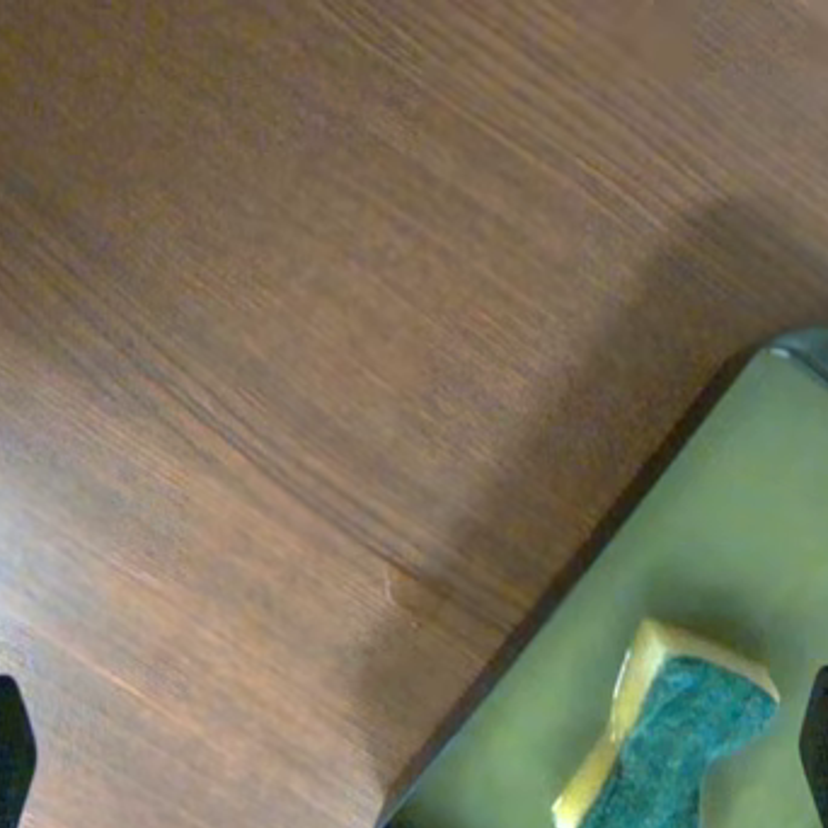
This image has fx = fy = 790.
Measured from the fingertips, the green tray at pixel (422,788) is 25.9 cm away.
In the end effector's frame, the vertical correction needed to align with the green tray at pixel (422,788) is 20.4 cm down.
